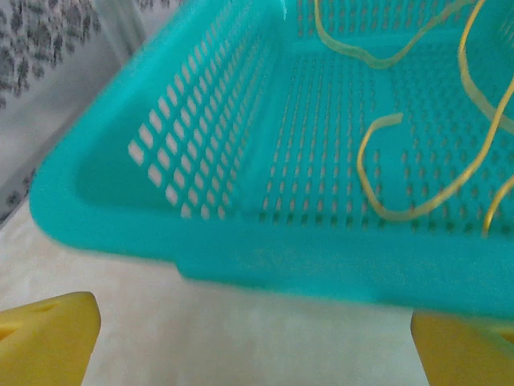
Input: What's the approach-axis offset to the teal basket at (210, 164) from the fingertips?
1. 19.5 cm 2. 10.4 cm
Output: 2. 10.4 cm
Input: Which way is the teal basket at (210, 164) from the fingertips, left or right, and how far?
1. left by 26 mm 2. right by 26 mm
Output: 1. left by 26 mm
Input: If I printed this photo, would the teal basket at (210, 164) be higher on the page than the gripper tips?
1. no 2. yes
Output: 2. yes
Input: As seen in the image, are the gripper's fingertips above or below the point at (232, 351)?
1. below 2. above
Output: 2. above
